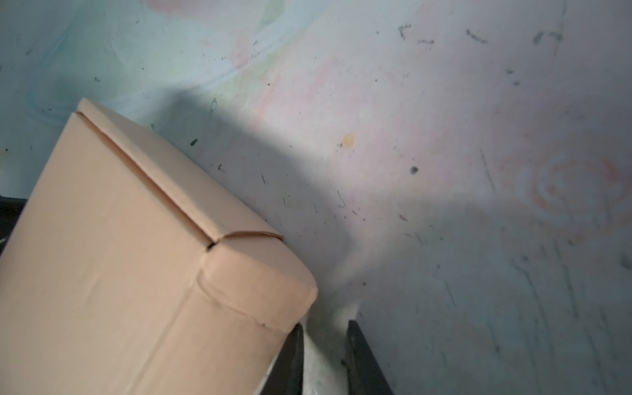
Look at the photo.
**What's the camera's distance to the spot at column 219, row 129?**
13.1 cm.

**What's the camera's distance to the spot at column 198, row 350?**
7.1 cm.

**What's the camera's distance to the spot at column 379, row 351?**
9.5 cm.

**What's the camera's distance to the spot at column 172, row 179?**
8.3 cm.

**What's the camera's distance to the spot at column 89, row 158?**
9.5 cm.

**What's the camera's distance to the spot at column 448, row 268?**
9.2 cm.

